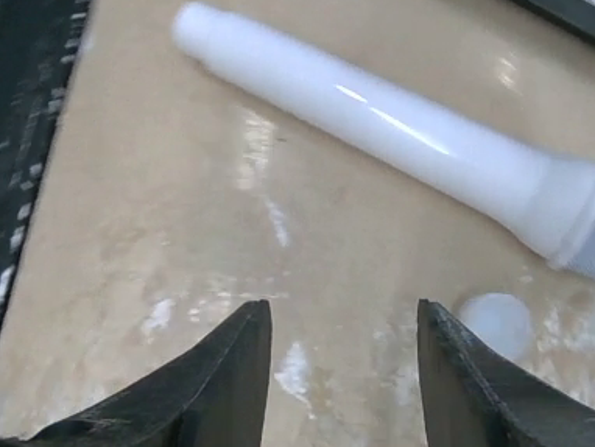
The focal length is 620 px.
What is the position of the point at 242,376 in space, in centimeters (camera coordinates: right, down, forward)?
(-1.0, 2.7, 10.9)

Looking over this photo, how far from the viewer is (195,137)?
11.96 inches

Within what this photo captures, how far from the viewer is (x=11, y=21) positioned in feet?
1.053

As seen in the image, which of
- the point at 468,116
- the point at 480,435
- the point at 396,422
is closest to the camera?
the point at 480,435

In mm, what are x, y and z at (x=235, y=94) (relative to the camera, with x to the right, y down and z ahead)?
(-30, -63, 306)

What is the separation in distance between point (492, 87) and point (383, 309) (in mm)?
120

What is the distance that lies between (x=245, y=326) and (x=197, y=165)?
188 millimetres

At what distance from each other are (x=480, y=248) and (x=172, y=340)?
0.149m

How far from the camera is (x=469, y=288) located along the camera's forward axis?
0.277m

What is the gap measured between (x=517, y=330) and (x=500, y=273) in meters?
0.027

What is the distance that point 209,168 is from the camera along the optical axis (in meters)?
0.300

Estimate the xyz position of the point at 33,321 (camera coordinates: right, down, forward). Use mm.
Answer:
(-123, 46, 296)

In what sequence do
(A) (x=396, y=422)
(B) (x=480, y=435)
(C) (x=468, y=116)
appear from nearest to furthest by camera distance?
(B) (x=480, y=435)
(A) (x=396, y=422)
(C) (x=468, y=116)

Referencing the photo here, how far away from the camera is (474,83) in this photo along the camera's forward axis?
294mm

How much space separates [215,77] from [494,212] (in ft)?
0.494

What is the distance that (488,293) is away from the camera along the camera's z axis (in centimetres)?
27.5

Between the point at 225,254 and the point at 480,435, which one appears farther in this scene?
the point at 225,254

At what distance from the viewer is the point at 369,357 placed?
0.276 metres

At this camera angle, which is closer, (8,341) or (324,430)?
(324,430)

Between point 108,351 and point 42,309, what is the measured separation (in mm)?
38

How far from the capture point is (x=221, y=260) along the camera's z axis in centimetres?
29.1

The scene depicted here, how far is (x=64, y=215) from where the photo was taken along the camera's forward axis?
30.3 cm

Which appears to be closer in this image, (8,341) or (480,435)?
(480,435)
